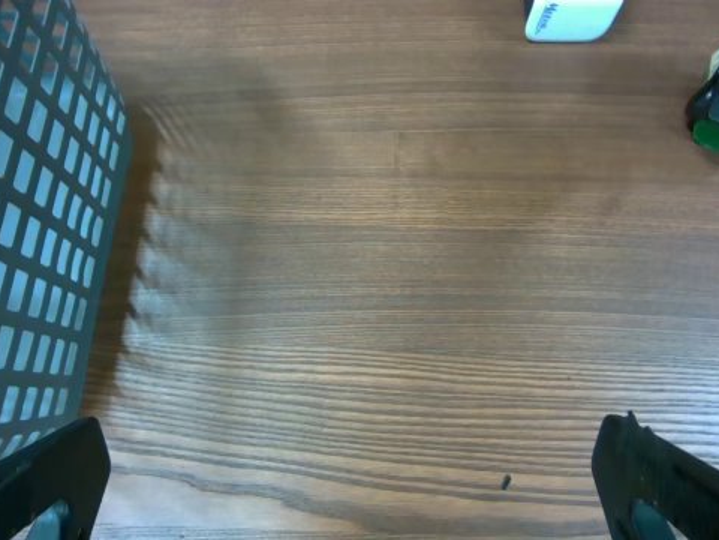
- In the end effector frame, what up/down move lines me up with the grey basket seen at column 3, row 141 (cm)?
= up by 1.6
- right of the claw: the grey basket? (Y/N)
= N.
